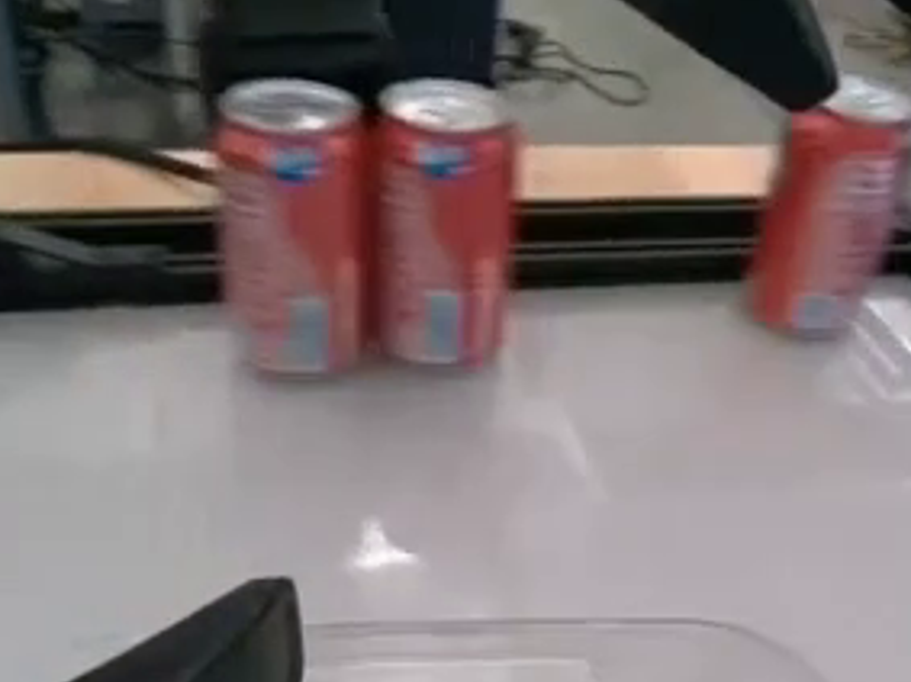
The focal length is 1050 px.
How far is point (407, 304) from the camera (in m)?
0.48
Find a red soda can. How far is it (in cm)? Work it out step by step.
Pixel: (294, 162)
Endpoints: (291, 82), (291, 374)
Size in the image = 374 − 82 = 292 px
Physical size ≈ 12.7 cm
Distance from the camera = focal length × physical size / size in the image = 1050 × 12.7 / 292 = 45.7 cm
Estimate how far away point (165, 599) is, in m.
0.38
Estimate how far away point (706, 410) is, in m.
0.51
